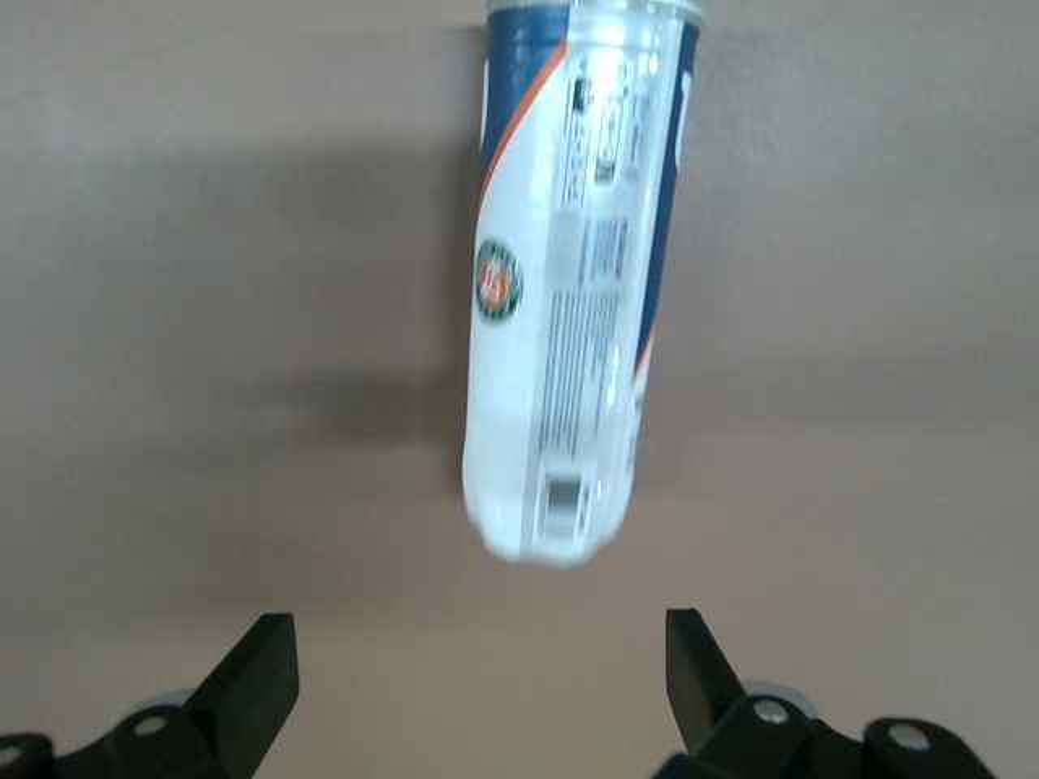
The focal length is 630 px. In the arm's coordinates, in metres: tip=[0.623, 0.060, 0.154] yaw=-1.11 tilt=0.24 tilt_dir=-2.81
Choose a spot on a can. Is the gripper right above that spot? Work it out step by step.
Can: at (569, 309)
Going straight down, the gripper lands at: (499, 478)
Offset right in the image ≈ 0.026 m
Offset up in the image ≈ 0.065 m
Image right, in the arm's axes = (cos(yaw), sin(yaw)) = (cos(-1.11), sin(-1.11)) = (0.445, -0.896)
Image up, in the arm's axes = (-sin(yaw), cos(yaw)) = (0.896, 0.445)
Move = offset right * image right + offset up * image up = 0.026 * (0.445, -0.896) + 0.065 * (0.896, 0.445) = (0.070, 0.006) m
New position = tip + move = (0.623, 0.060) + (0.070, 0.006) = (0.693, 0.066) m
Length of the move = sqrt(0.070^2 + 0.006^2) = 0.070 m
Lined up (within 0.02 m)? 0.070 >= 0.02, so no
